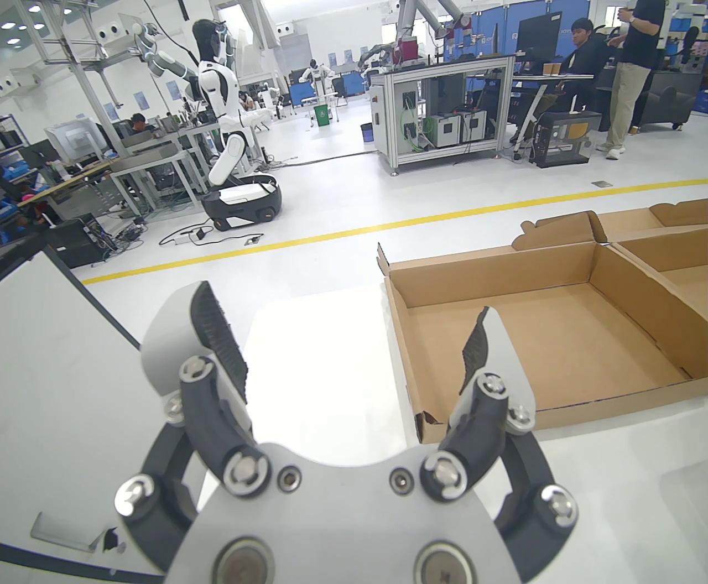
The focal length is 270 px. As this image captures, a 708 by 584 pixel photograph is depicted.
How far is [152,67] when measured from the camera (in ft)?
7.759

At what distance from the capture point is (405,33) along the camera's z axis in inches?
98.80

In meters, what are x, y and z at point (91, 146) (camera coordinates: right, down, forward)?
(-3.033, -1.780, 2.915)

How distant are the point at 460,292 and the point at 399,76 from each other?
2.823 metres

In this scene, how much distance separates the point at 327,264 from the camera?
1.876 meters

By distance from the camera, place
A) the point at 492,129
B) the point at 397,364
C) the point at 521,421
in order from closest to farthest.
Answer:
1. the point at 521,421
2. the point at 397,364
3. the point at 492,129

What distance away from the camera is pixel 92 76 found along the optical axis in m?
3.076

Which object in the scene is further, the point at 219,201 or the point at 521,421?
the point at 219,201

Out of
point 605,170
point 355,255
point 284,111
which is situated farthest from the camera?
point 284,111

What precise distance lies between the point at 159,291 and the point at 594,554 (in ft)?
7.985

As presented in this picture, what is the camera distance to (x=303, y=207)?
2.709 meters

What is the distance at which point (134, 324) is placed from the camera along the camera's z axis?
1.735 m

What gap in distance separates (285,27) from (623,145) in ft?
21.770

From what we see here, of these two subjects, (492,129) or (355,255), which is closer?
(355,255)

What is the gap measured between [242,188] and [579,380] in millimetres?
2702

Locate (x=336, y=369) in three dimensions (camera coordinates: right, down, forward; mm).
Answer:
(-13, 102, 366)

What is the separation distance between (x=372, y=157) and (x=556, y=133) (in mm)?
2056

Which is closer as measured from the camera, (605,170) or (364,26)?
(605,170)

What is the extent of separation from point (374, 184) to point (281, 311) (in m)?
2.690

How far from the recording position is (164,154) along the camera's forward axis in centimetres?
286.2

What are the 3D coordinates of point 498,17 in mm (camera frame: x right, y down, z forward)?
(1627, -2964, 2529)

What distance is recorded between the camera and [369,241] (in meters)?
1.987

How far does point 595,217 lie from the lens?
38.3 cm
